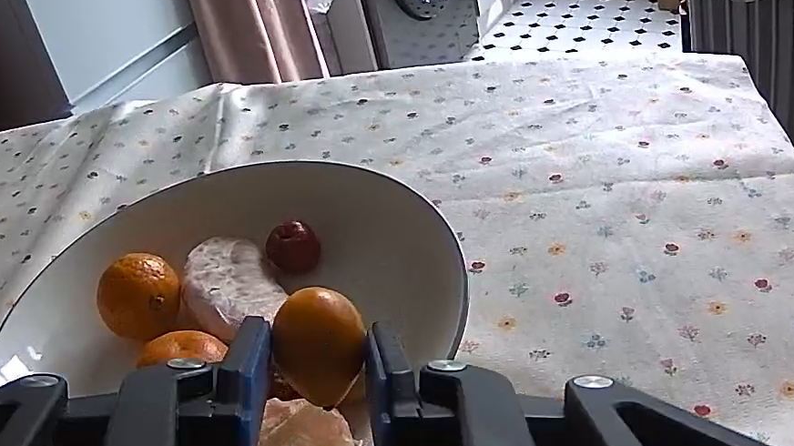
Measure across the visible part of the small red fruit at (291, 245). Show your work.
Actual size ≈ 2.6 cm
Edges: (274, 228), (313, 267)
Size in the image = √((313 - 274)² + (267 - 228)²) = 55 px
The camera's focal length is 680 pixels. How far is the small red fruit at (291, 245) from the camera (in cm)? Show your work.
Distance from the camera = focal length × actual size / size in the image = 680 × 2.6 / 55 = 32.1 cm
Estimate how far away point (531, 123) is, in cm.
39.5
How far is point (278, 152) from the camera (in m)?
0.44
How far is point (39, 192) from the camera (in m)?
0.48
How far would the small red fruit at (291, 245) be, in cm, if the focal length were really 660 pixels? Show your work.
Distance from the camera = focal length × actual size / size in the image = 660 × 2.6 / 55 = 31.2 cm
